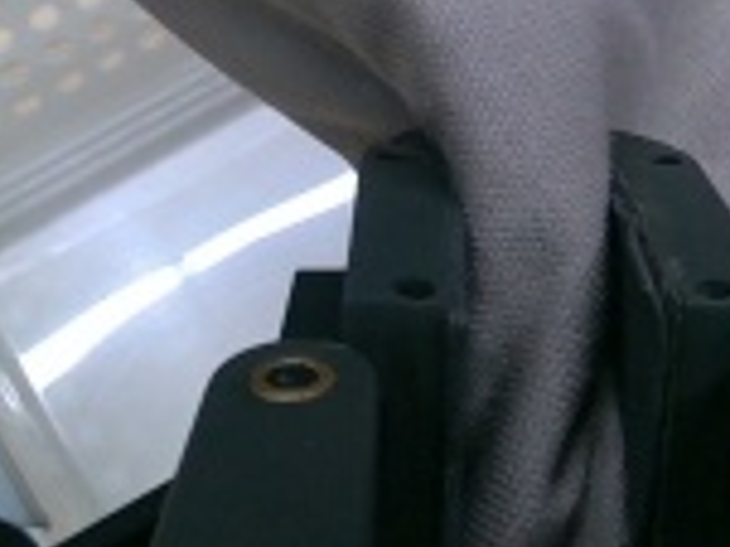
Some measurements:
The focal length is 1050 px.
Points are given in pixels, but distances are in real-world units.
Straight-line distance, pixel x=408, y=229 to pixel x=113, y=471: 24.2 centimeters.
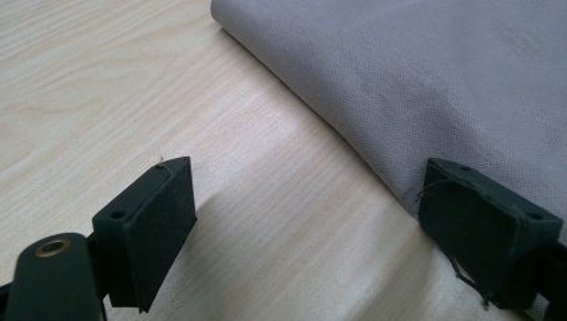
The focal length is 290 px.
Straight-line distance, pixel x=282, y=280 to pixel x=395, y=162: 5.3 centimeters.
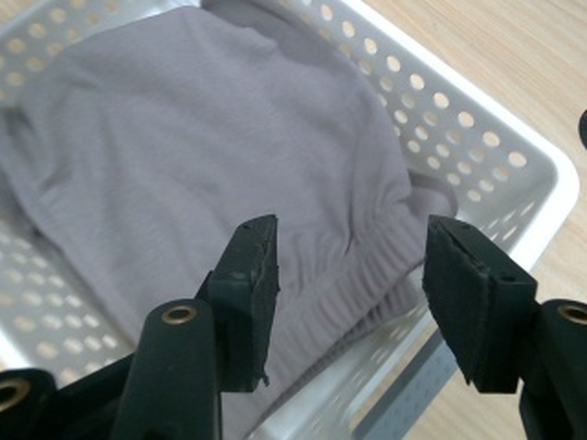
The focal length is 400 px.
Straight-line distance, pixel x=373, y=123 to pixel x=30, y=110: 19.3 centimeters.
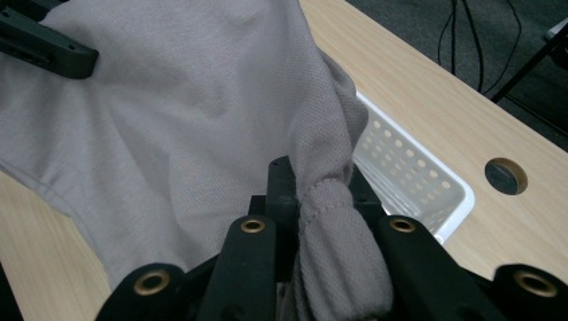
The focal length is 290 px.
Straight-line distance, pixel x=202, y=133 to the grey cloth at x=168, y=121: 2.5 centimeters.
